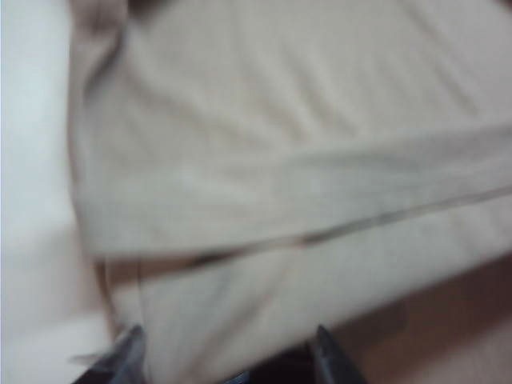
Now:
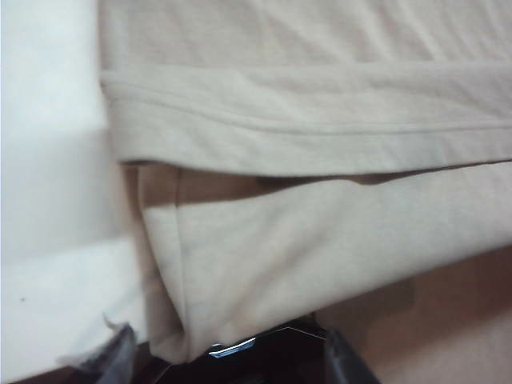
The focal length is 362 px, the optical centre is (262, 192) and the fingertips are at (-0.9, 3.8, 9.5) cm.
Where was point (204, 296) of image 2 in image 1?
[165, 357]
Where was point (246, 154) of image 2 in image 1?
[194, 235]
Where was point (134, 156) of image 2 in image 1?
[98, 250]
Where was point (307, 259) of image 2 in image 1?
[259, 314]
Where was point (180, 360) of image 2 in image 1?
out of view
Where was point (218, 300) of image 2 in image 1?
[178, 357]
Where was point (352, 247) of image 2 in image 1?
[300, 297]
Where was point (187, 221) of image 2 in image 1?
[148, 292]
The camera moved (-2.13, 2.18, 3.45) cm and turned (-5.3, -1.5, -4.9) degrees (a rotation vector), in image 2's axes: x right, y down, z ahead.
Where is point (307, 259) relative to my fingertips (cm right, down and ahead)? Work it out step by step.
Same point in image 1: (259, 314)
Lens distortion: small
Without the rotation = (259, 314) rotated by (5.3, 1.5, 4.9) degrees = (260, 277)
Disparity in x = 260 - 307 = -47 px
Pixels from centre = 260 - 262 = -2 px
Depth = (focal length * move right - pixels from centre * move ahead) / disparity = (362 * (-2.13) - (-2) * 3.45) / (-47) = (-771.06 - (-6.9)) / (-47) = -764.16 / (-47) = 16.3 cm
Right of the camera = (x - centre x) * depth / focal length = (307 - 262) * 16.3 / 362 = 2.0 cm
Down from the camera = (y - centre y) * depth / focal length = (259 - 192) * 16.3 / 362 = 3.0 cm
From the fingertips = (right, down, depth) - fingertips = (2.0, 3.0, 16.3) - (-0.9, 3.8, 9.5) = (2.9, -0.8, 6.8) cm
Would closing now pinch that exact spot? no
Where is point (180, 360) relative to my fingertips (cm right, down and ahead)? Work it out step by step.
Same point in image 1: out of view, so can't triangulate
Depth: about 13.2 cm
Right of the camera = (x - centre x) * depth / focal length = (180 - 262) * 13.2 / 362 = -3.0 cm
Down from the camera = (y - centre y) * depth / focal length = (360 - 192) * 13.2 / 362 = 6.1 cm
From the fingertips = (right, down, depth) - fingertips = (-3.0, 6.1, 13.2) - (-0.9, 3.8, 9.5) = (-2.1, 2.3, 3.7) cm
Would closing now pinch that exact spot? no
